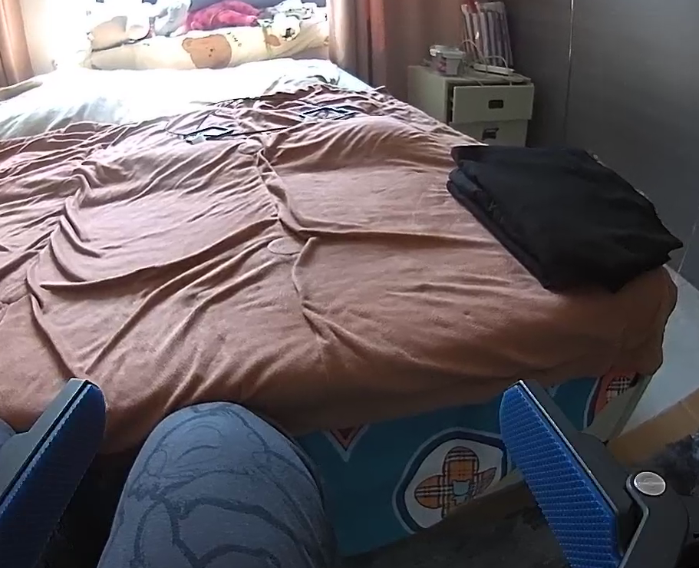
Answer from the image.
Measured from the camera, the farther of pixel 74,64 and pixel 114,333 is pixel 74,64.
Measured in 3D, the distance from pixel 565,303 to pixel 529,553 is 31.7cm.
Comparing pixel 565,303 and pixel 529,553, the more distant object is pixel 529,553.
